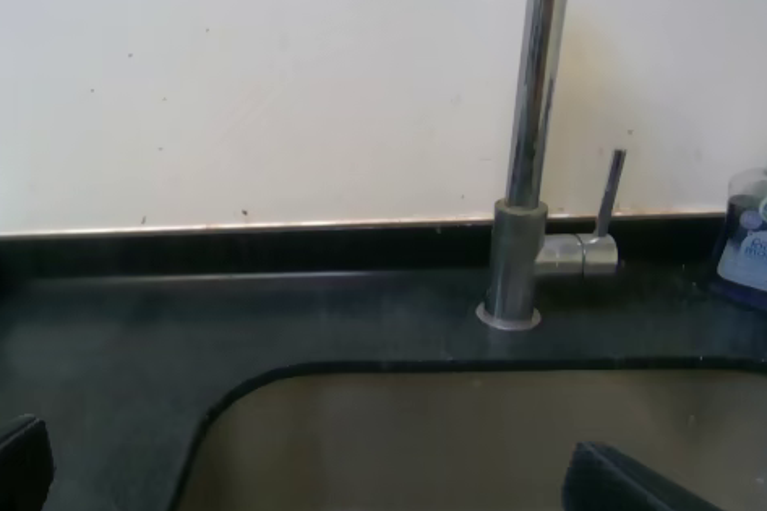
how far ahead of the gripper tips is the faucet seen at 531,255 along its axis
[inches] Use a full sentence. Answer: The approach depth from the fingertips to the faucet seen at 531,255 is about 11.6in.
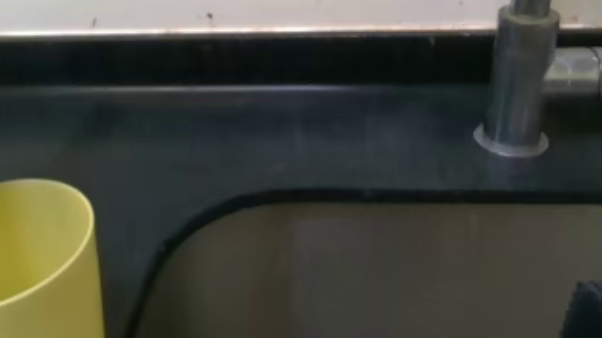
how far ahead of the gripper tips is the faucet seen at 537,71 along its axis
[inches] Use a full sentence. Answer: The approach depth from the fingertips to the faucet seen at 537,71 is about 11.4in.
